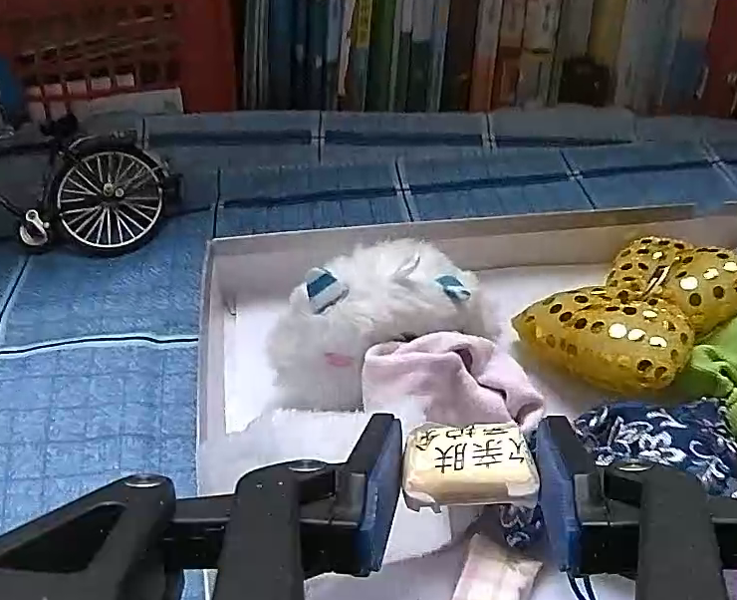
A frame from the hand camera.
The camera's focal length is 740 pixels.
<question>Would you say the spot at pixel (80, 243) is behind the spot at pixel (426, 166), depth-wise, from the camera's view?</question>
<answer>no</answer>
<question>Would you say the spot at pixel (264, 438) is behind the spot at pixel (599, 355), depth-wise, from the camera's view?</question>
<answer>no</answer>
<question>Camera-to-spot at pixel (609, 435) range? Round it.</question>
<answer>It's about 26 centimeters away.</answer>
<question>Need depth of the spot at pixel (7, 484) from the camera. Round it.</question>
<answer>It's roughly 28 centimeters from the lens.</answer>
